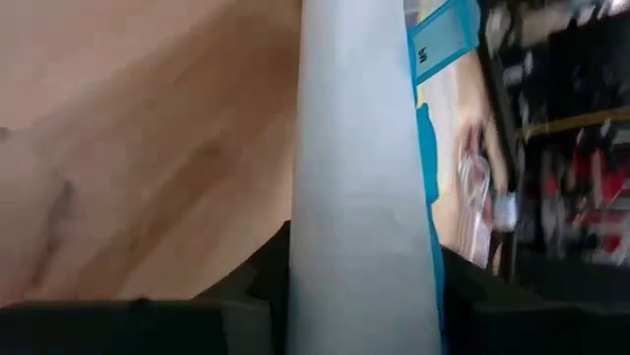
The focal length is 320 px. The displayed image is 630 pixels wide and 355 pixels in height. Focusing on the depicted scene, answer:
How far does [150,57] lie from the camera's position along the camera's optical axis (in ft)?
0.375

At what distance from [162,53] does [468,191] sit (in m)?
0.408

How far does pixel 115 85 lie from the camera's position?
0.105m

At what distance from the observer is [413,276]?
66mm

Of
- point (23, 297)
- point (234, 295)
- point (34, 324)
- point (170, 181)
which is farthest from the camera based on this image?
point (170, 181)

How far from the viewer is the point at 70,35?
96mm

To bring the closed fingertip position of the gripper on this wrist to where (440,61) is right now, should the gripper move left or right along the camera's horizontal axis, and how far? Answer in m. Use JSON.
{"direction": "right", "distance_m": 0.030}

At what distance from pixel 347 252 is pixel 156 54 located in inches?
4.01

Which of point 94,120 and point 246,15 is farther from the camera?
point 246,15

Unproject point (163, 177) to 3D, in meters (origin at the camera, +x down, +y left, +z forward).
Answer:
(-0.001, 0.055, 0.115)

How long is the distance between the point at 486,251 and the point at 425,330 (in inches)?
19.53

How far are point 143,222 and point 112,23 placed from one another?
67mm

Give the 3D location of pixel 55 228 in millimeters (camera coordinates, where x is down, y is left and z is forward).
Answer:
(14, 74, 90)

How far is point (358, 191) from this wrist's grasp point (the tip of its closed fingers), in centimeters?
3.9

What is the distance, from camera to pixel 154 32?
11.6 centimetres

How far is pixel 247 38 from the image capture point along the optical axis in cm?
15.1

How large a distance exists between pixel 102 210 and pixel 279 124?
0.088 m

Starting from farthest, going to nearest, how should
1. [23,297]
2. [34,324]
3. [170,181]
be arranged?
[170,181], [23,297], [34,324]

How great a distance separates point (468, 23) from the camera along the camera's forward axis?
107 millimetres

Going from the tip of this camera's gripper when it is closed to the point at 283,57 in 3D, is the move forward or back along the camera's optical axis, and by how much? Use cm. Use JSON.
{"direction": "forward", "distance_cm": 6.0}

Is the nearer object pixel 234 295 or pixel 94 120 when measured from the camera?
pixel 234 295

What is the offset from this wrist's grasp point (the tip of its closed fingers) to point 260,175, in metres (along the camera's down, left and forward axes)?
(-0.020, 0.037, 0.042)

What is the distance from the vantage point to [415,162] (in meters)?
0.079

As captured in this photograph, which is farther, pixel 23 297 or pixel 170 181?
pixel 170 181

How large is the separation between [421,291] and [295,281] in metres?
0.027

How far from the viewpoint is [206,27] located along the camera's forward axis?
134 millimetres

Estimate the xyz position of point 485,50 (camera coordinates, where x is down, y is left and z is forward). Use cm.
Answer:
(-21.0, -27.8, 52.4)
